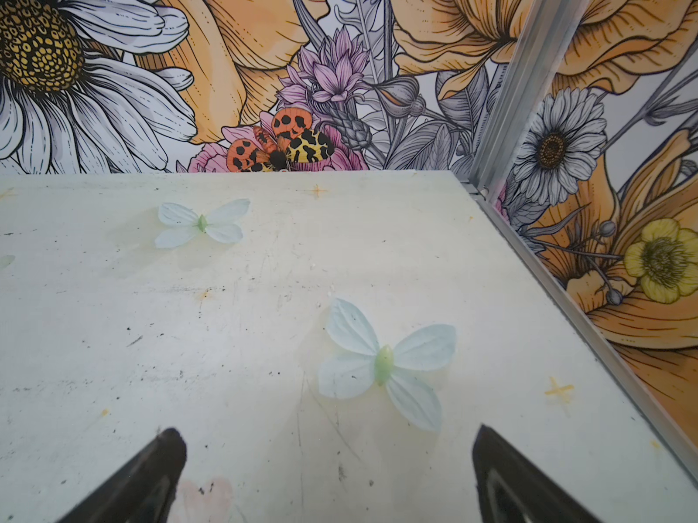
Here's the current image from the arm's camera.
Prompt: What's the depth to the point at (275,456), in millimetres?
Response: 164 mm

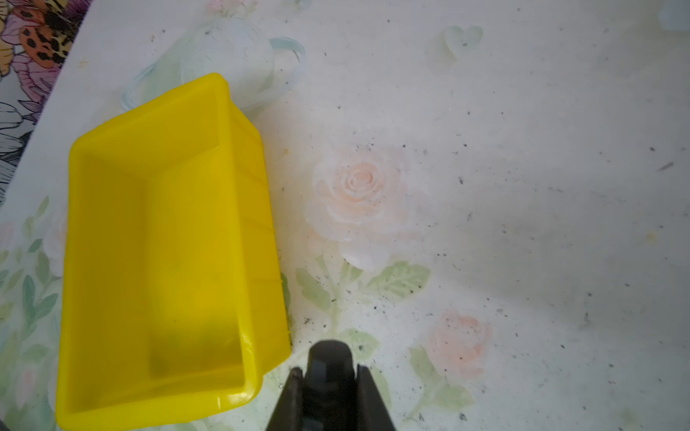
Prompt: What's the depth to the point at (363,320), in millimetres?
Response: 217 mm

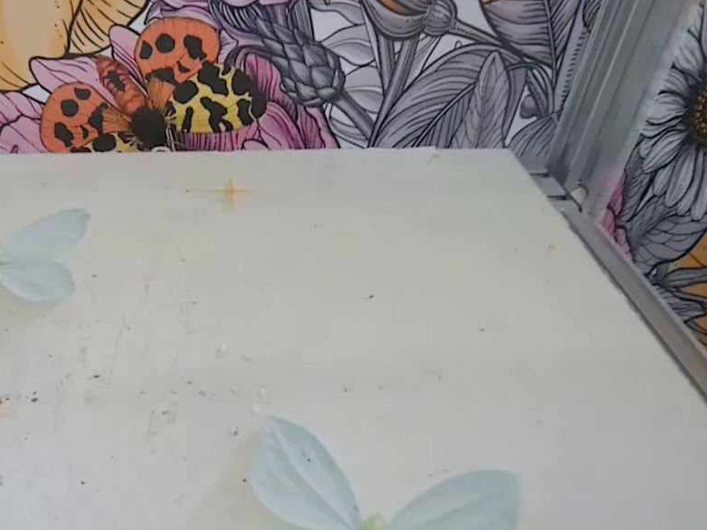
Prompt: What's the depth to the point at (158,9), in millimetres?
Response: 379 mm

